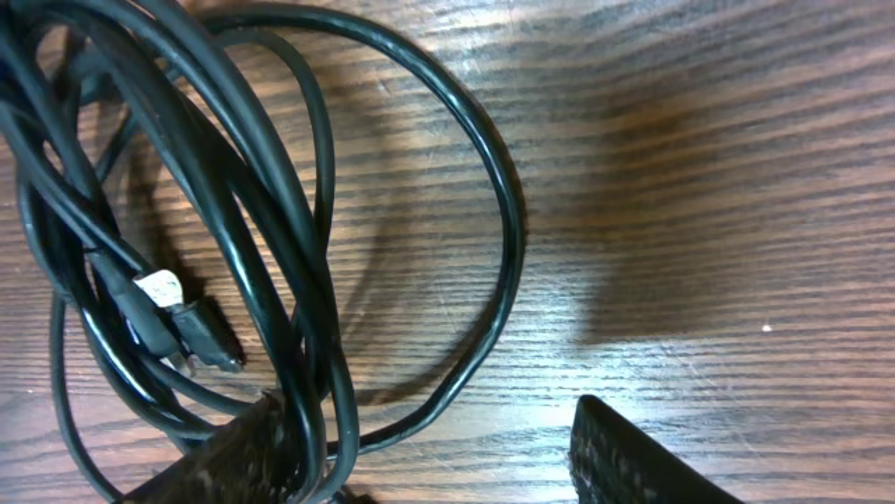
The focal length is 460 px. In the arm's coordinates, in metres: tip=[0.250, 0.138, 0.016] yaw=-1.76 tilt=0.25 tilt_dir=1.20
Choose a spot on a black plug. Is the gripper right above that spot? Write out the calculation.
Black plug: pixel (210, 340)
Spot straight below the gripper: (466, 350)
Error right in the image ~ -0.076 m
Error up in the image ~ -0.007 m, after correcting for the viewing angle (in raw pixels, the point is above the landing spot)
Image right, in the arm's axes = (cos(yaw), sin(yaw)) = (cos(-1.76), sin(-1.76)) = (-0.188, -0.982)
Image up, in the arm's axes = (-sin(yaw), cos(yaw)) = (0.982, -0.188)
Move = error right * image right + error up * image up = -0.076 * (-0.188, -0.982) + (-0.007) * (0.982, -0.188) = (0.007, 0.076) m
Goal = tip + move = (0.250, 0.138) + (0.007, 0.076) = (0.257, 0.214) m
Length of the move = sqrt(0.007**2 + 0.076**2) = 0.076 m
Lined up (within 0.02 m)? 0.076 >= 0.02, so no
